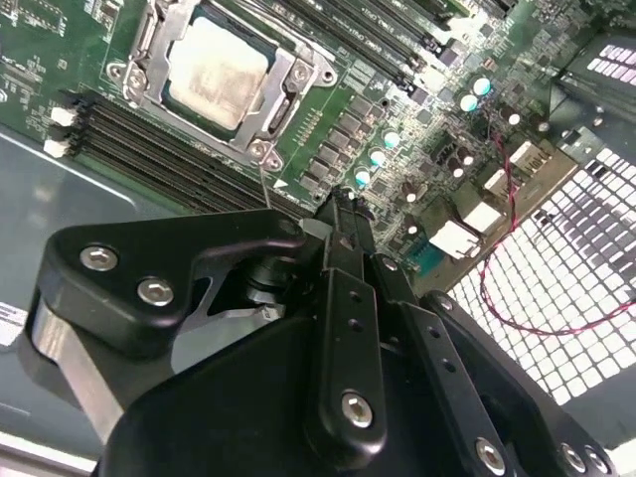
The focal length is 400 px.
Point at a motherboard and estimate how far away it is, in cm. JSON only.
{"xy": [211, 104], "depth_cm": 20.0}
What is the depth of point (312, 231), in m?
0.127
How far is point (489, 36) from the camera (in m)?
0.183
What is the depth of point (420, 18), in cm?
17.9
